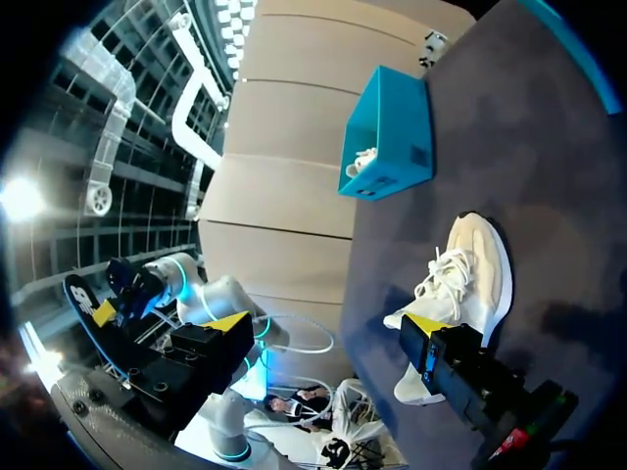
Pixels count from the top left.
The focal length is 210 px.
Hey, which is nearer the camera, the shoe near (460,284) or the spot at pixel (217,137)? the shoe near (460,284)
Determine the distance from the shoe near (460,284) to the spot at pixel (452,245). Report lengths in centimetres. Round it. 7 centimetres
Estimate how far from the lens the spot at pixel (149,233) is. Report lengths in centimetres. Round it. 439 centimetres
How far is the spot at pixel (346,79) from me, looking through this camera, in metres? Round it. 1.55 metres
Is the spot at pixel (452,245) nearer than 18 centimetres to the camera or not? no
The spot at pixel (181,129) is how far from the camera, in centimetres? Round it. 373 centimetres
